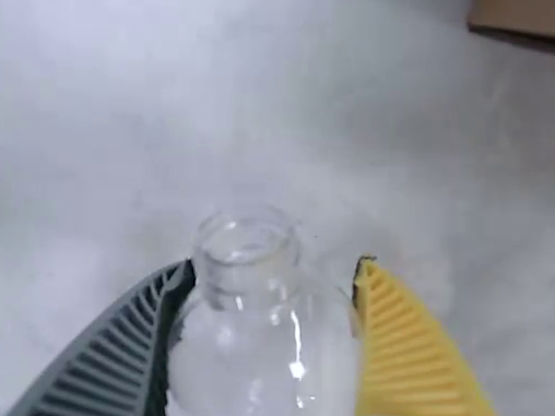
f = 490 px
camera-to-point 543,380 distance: 6.3 inches
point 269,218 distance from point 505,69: 2.7 inches
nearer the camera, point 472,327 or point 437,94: Point 437,94
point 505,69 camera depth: 4.9 inches
